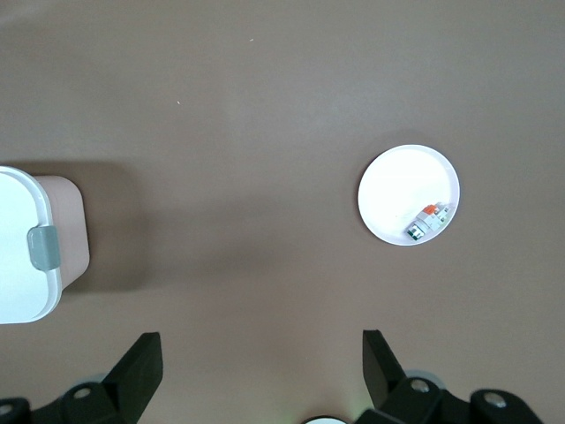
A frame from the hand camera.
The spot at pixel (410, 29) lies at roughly 58.3 centimetres from the camera.
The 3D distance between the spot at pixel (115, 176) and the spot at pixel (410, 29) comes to 58.6 centimetres.
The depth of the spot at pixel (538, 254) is 65.6 centimetres.
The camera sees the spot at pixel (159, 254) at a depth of 65.6 centimetres.
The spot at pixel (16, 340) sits 69.0 centimetres from the camera.
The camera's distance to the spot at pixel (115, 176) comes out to 62.8 centimetres.
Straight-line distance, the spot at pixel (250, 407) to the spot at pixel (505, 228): 62.9 centimetres.
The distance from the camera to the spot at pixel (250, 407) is 71.9 centimetres.
